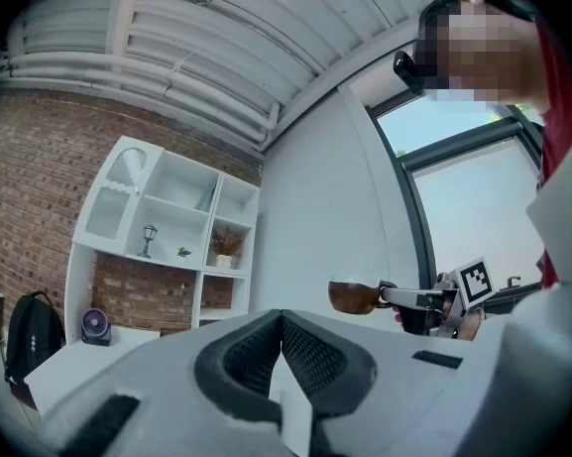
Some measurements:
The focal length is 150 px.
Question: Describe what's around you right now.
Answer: I'm looking across a white surface in a room with a brick wall and a white corrugated ceiling. On the left there's a white shelf unit with a few ornaments and plants, with a backpack beside it. On the right, near a large window, a person in red is by a gripper device that has a black-and-white square marker on it and is holding something brown and rounded.

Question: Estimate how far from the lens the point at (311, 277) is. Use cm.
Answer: The camera is 79.8 centimeters from the point at (311, 277).

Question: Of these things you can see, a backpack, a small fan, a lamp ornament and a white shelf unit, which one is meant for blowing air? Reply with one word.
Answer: Fan

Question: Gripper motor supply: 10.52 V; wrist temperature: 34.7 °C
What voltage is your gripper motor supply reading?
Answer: My gripper motor supply is reading 10.52 V.

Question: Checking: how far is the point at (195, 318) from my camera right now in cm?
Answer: Estimated at 67.0 centimeters.

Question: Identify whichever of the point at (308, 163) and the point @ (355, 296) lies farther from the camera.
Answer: The point at (308, 163) is further.

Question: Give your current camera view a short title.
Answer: Wide-angle view of a brick-walled room

